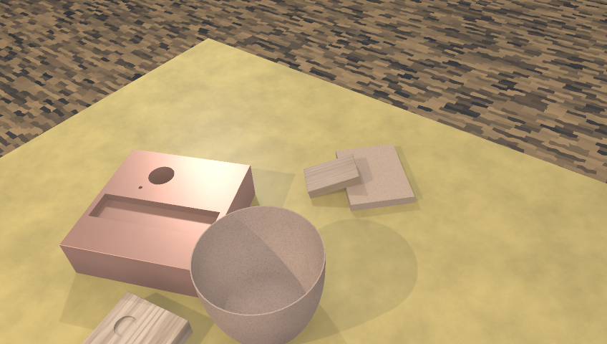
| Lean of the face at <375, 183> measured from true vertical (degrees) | 90° |
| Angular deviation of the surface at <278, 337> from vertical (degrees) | 12° |
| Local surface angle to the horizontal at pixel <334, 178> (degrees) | 14° |
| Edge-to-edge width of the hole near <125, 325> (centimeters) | 2.4 centimetres |
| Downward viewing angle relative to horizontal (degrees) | 43° |
